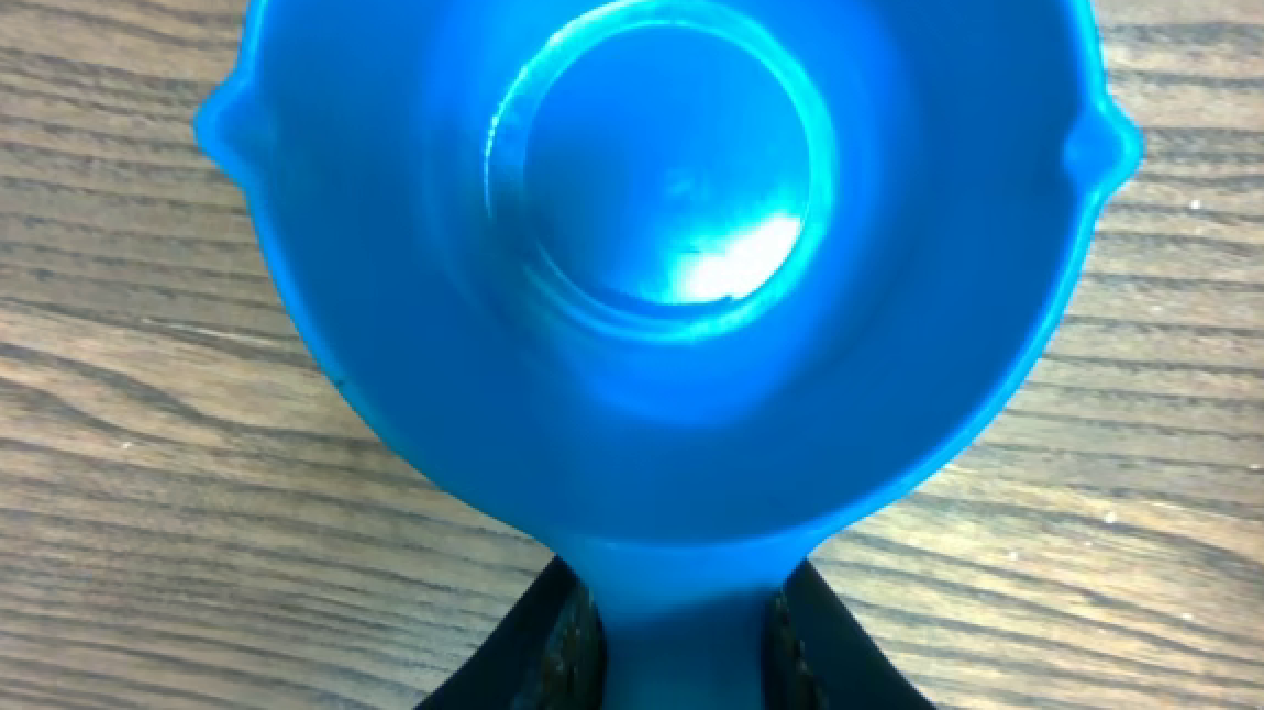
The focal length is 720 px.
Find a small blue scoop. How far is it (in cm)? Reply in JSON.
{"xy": [678, 170], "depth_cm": 11.2}
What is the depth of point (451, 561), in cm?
12.3
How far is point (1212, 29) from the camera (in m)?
0.122
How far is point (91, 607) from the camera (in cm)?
12.0
